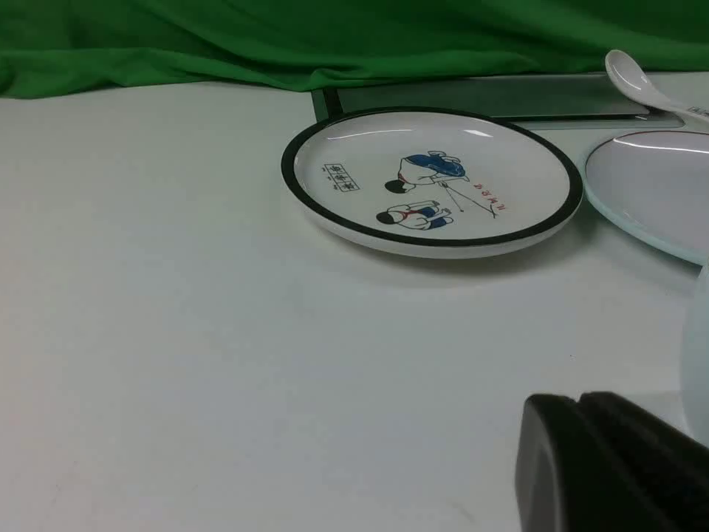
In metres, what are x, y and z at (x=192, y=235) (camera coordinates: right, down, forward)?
(-0.099, -0.019, 0.402)

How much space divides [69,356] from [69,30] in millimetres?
383

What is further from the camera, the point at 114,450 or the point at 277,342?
the point at 277,342

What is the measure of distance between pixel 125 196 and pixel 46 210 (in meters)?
0.050

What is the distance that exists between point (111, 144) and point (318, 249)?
0.209 metres

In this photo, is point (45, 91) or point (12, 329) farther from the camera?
point (45, 91)

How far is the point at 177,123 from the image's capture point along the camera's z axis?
21.01 inches

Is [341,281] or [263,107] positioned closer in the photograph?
[341,281]

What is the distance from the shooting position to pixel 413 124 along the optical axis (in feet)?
1.662

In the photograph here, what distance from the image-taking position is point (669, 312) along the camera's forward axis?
359 mm

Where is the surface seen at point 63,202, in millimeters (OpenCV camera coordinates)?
(-190, -42, 428)

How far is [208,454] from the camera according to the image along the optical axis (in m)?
0.271

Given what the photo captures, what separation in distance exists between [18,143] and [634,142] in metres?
0.450

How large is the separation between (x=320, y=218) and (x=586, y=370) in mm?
161

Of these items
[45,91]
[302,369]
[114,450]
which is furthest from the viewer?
[45,91]

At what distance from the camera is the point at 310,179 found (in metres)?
0.442

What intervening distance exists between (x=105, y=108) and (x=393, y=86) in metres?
0.250

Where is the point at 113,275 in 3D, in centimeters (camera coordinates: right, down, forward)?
(-13.4, 0.6, 36.6)

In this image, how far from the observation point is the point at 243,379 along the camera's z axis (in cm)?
30.6

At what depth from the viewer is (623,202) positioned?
1.426 feet

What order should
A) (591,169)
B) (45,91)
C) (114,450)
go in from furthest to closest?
1. (45,91)
2. (591,169)
3. (114,450)

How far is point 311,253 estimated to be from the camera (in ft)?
1.285

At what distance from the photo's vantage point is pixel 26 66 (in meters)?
0.560
